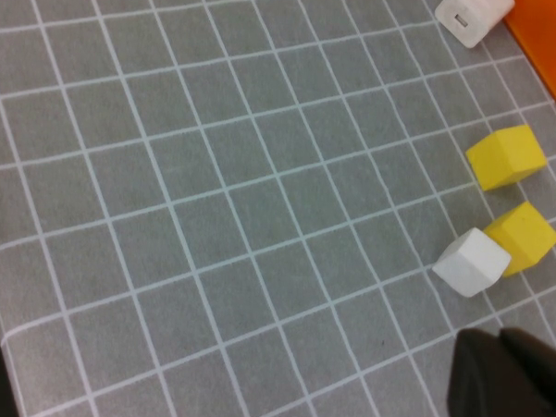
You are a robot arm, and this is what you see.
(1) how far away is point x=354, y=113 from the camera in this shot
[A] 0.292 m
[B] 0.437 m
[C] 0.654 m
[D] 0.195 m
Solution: B
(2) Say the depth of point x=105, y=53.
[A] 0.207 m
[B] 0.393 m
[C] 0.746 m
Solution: B
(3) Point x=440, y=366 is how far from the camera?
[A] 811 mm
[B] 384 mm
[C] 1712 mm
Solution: B
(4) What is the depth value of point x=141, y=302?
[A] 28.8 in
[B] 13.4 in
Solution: B
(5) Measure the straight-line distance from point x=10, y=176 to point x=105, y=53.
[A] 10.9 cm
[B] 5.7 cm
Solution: A
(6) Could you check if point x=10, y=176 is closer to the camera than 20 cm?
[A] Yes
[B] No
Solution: B
